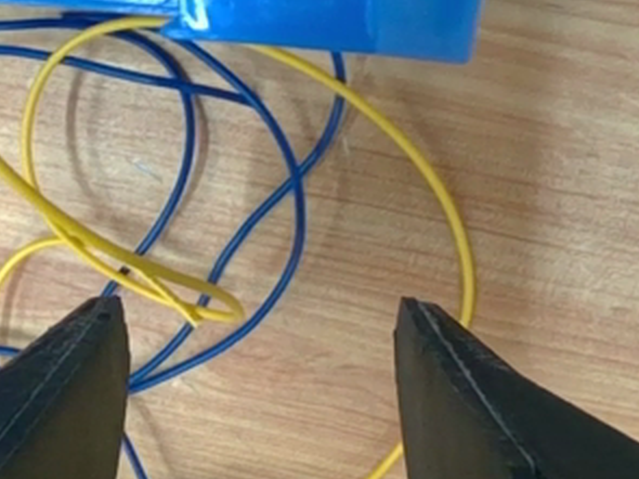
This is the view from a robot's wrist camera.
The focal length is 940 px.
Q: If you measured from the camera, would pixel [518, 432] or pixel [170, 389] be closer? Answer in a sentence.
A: Pixel [518, 432] is closest.
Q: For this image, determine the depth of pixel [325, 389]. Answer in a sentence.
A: That's 19.7 cm.
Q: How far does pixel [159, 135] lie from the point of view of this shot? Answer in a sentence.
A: That's 18.5 cm.
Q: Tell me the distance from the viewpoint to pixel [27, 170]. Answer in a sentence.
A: Pixel [27, 170] sits about 18.6 cm away.
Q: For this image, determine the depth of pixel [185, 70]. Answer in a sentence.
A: I'd estimate 18.0 cm.
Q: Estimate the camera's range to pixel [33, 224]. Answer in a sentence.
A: It's about 19.5 cm away.
